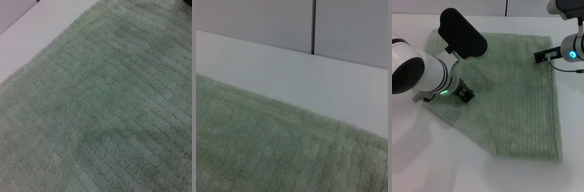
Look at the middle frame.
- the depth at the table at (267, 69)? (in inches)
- 10.6 inches
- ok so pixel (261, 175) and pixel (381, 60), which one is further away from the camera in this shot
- pixel (381, 60)
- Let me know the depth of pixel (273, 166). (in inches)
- 7.8 inches
